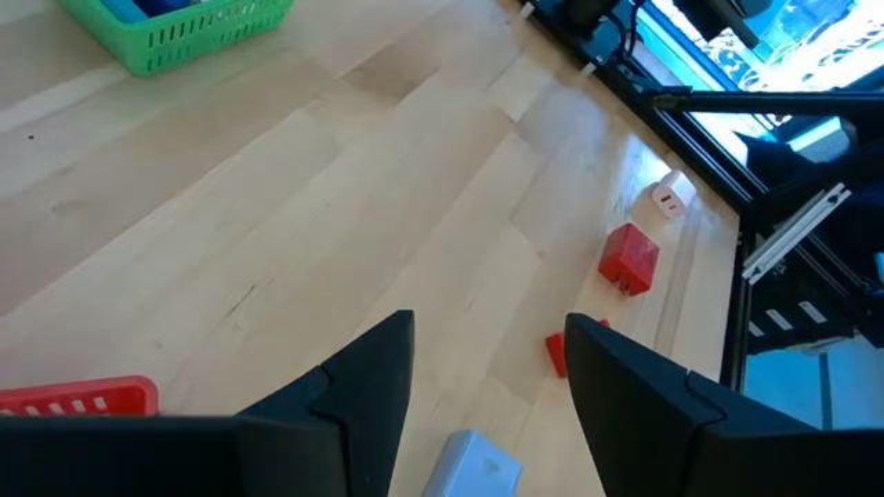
Question: Measuring the gap starting at the gripper and ending at the red block located at (627, 264), which direction would the ruler point, from the camera's view, right or left?
Answer: right

Question: To centre the red block located at (627, 264) by extending the frame, which side should I extend, left or right?
Answer: right

Question: If arms enter from the left and right edges of the photo and the nearer arm always does the grasp, should the left arm take the green basket located at (155, 43)?
Answer: yes

